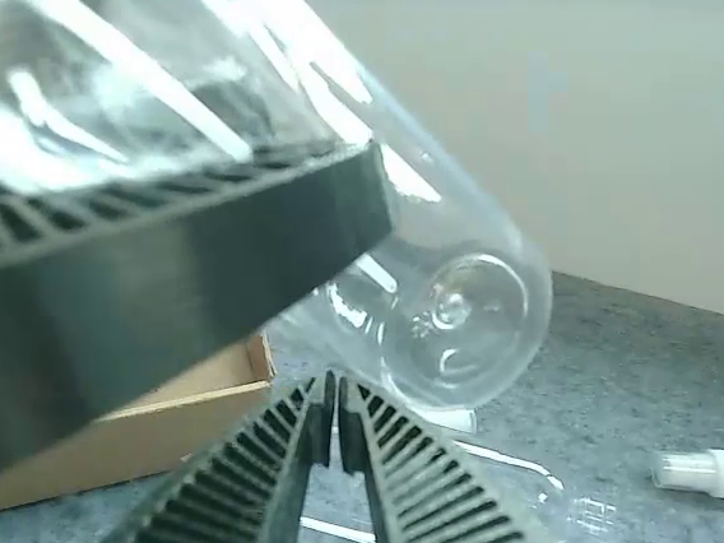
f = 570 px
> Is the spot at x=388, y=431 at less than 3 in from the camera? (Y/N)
N.
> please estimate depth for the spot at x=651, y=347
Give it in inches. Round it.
15 in.
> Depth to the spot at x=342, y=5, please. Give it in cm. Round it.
49 cm.
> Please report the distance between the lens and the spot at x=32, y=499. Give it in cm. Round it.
26 cm.
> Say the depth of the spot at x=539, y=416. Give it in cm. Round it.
32 cm.
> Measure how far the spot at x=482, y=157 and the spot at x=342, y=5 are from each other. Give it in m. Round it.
0.18 m.
